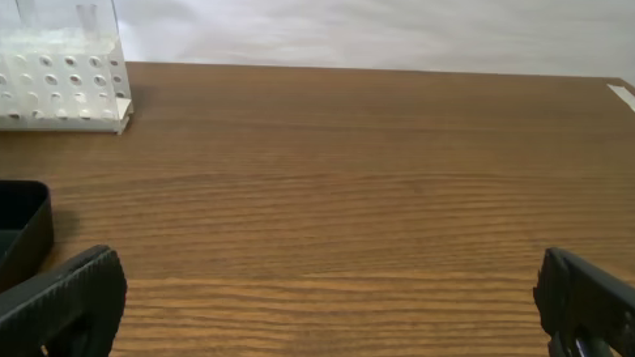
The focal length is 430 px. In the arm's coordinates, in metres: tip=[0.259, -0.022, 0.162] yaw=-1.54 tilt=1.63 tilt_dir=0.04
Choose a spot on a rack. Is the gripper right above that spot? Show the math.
Rack: at (24, 85)
Where the gripper would land: below the image
Error right in the image ≈ -0.311 m
Error up in the image ≈ 0.288 m
Image right, in the arm's axes = (cos(yaw), sin(yaw)) = (cos(-1.54), sin(-1.54)) = (0.031, -1.000)
Image up, in the arm's axes = (-sin(yaw), cos(yaw)) = (1.000, 0.031)
Move = error right · image right + error up · image up = -0.311 · (0.031, -1.000) + 0.288 · (1.000, 0.031) = (0.278, 0.320) m
Goal = tip + move = (0.259, -0.022) + (0.278, 0.320) = (0.537, 0.298) m
Distance to move = √(0.278² + 0.320²) = 0.424 m
Lined up (within 0.02 m)? 0.424 ≥ 0.02, so no
